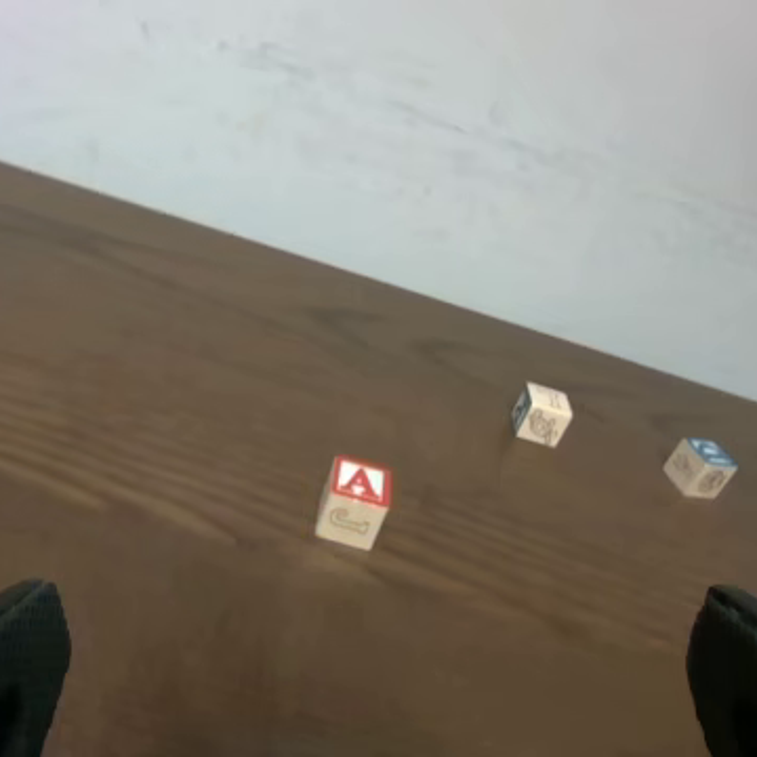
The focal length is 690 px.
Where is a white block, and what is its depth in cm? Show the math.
Position in the image: (543, 411)
Opposite edges: (513, 406), (569, 423)
Size in pixels = sqrt((569 - 513)^2 + (423 - 406)^2) = 59 px
True size ≈ 3.9 cm
Distance from the camera = focal length * true size / size in pixels = 690 * 3.9 / 59 = 45.6 cm
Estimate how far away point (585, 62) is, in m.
0.555
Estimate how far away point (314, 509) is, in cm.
35.4
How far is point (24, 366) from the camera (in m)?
0.375
